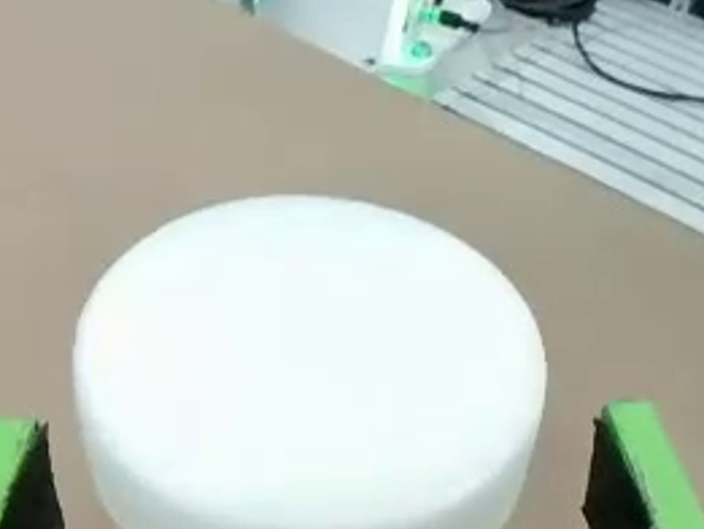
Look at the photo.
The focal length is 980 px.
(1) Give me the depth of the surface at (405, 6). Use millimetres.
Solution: 728 millimetres.
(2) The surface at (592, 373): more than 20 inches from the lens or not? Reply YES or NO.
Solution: NO.
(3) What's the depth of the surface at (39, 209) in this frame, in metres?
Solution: 0.390 metres.
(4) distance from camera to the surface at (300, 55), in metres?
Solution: 0.507 metres.
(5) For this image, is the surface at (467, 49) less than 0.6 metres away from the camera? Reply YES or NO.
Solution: NO.
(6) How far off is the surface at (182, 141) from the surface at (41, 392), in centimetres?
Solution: 15.9 centimetres.
